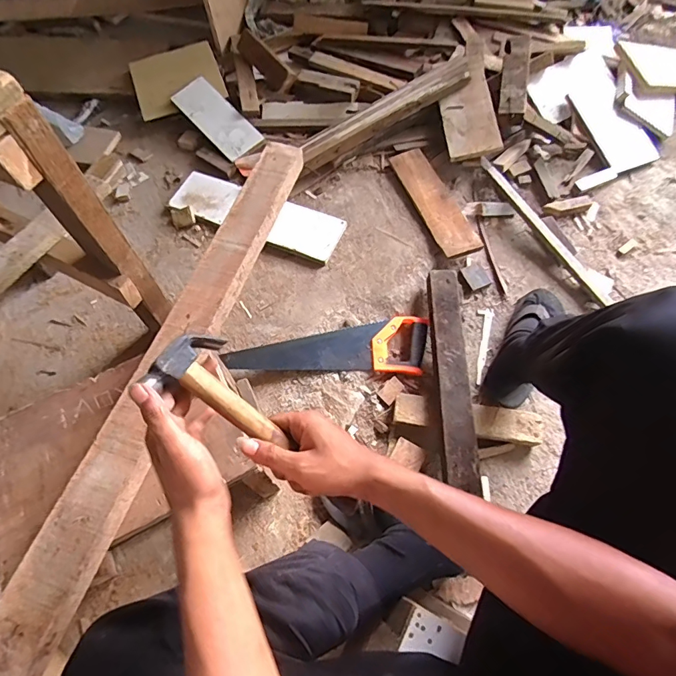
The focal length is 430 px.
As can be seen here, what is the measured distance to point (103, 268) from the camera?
64.3 cm

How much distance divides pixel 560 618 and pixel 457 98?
1082mm

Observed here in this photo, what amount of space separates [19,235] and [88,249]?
0.123 metres

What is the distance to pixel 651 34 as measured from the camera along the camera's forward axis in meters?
1.322

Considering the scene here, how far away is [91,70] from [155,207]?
51.7 centimetres

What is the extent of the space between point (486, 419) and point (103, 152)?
3.592 feet

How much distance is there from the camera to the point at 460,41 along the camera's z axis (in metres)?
1.168

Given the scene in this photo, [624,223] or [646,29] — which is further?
[646,29]

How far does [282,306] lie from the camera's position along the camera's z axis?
897 mm

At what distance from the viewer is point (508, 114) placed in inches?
40.75

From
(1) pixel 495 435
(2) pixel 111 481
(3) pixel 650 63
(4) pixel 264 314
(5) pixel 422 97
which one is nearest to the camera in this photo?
(2) pixel 111 481

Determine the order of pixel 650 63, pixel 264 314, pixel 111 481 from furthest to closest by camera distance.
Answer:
pixel 650 63 → pixel 264 314 → pixel 111 481

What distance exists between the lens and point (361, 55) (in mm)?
1169

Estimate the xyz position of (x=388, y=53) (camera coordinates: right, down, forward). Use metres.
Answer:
(0.134, -0.758, 1.152)

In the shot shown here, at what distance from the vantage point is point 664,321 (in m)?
0.366

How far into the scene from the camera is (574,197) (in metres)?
1.027

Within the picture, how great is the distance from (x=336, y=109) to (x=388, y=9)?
407 millimetres

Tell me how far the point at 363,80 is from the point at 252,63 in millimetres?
297

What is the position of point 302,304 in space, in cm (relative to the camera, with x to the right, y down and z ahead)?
(-7.3, -6.9, 89.9)

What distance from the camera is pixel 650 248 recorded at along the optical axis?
1.002m

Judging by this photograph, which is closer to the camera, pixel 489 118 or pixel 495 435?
pixel 495 435

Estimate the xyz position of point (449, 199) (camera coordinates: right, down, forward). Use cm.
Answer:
(26.5, -32.8, 102.5)

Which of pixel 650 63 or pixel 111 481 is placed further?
pixel 650 63
